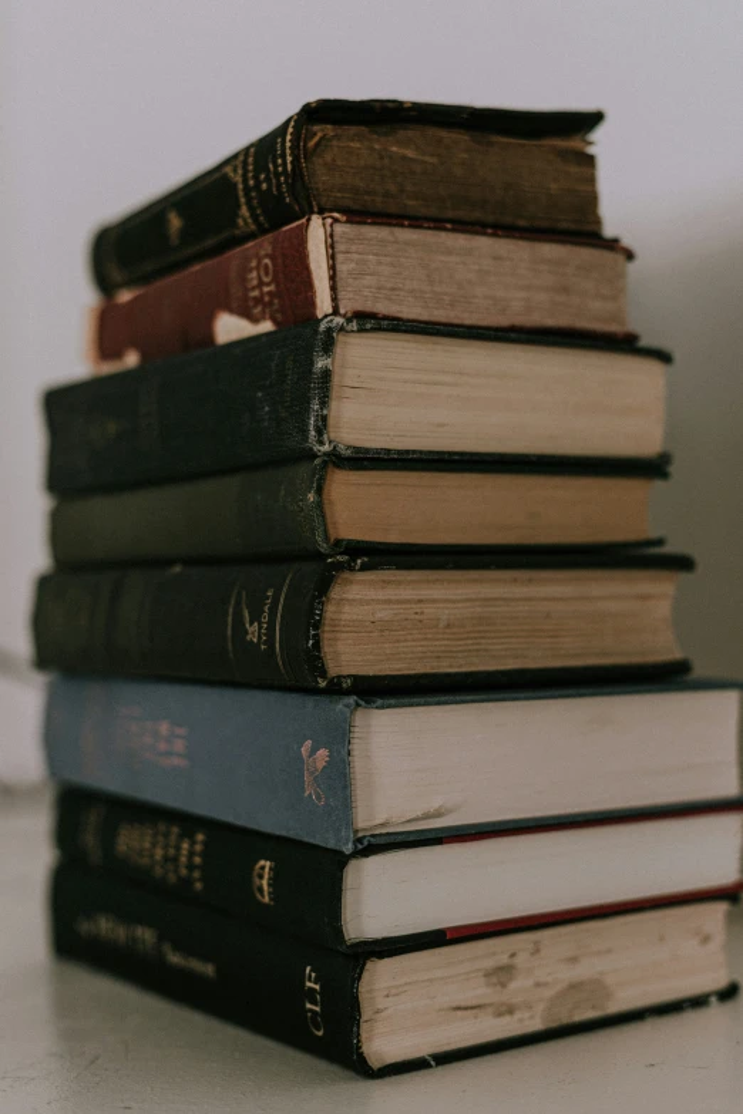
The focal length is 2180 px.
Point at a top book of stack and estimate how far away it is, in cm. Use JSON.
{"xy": [366, 181], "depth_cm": 73.5}
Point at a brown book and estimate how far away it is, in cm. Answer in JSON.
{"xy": [367, 288], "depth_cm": 72.6}
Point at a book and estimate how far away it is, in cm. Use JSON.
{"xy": [397, 756], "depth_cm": 71.5}
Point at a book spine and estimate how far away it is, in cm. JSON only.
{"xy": [212, 963], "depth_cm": 79.1}
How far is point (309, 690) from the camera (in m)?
0.739
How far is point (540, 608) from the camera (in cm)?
76.1
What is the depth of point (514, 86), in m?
0.936
